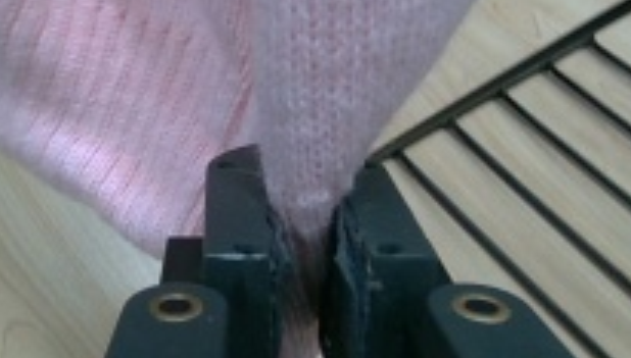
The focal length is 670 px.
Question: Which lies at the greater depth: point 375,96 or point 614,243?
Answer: point 614,243

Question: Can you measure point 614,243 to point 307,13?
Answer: approx. 9.3in

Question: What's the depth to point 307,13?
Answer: approx. 3.1in

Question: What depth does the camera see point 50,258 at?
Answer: approx. 10.3in

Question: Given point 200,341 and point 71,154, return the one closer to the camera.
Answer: point 200,341

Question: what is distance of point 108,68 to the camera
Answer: approx. 5.2in

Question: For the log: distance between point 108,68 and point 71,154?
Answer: approx. 0.9in

